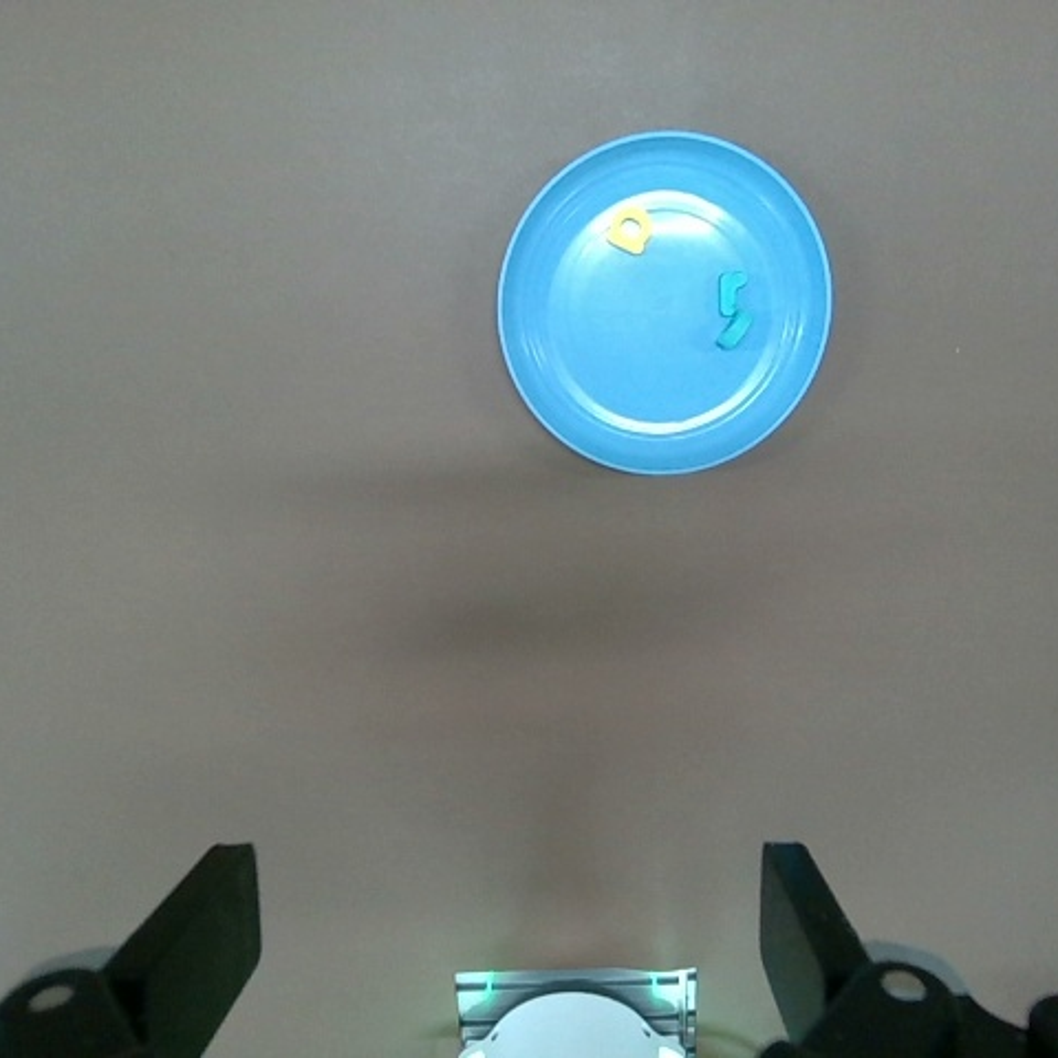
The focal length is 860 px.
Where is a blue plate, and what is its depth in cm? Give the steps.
Pixel: (616, 336)
Edges: (664, 133), (664, 472)
Size in pixels = 472 - 133 = 339 px
Actual size ≈ 19.6 cm
Distance from the camera = focal length · actual size / size in pixels = 860 · 19.6 / 339 = 49.7 cm
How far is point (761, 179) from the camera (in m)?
0.486
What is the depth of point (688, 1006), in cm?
69.0
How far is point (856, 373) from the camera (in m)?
0.540
